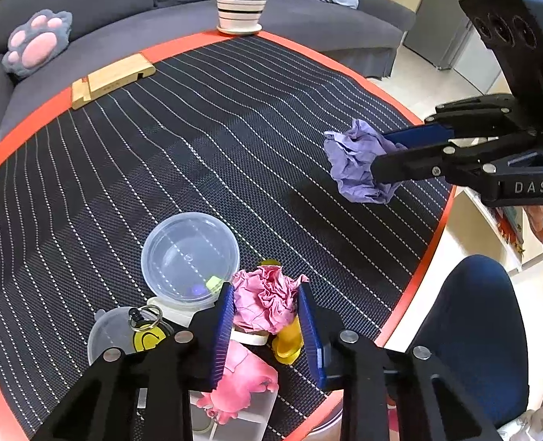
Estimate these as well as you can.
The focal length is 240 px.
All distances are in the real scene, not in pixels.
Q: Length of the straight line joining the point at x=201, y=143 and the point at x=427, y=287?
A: 86.0 centimetres
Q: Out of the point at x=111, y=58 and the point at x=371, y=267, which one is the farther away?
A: the point at x=111, y=58
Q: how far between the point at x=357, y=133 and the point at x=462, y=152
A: 6.5 centimetres
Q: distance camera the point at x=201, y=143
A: 20.6 centimetres
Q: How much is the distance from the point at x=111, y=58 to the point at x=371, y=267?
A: 63.7 centimetres
